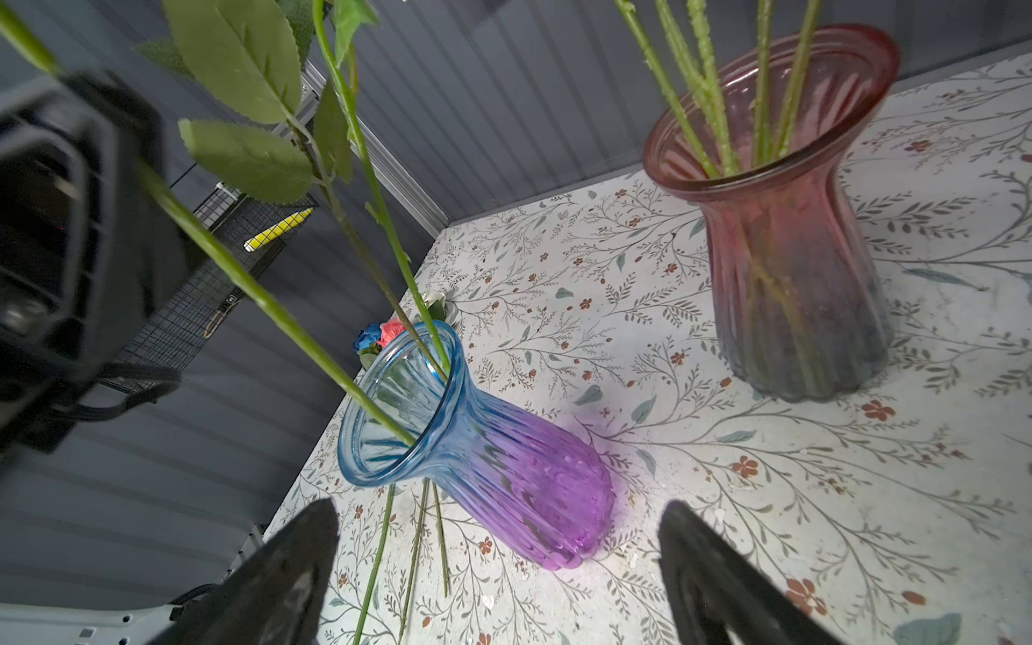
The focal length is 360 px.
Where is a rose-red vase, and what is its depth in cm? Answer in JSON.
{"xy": [782, 267], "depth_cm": 19.9}
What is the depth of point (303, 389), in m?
0.751
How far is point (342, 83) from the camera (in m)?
0.175
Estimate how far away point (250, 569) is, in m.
0.070
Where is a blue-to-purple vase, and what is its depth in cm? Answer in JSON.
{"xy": [491, 464], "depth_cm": 23.3}
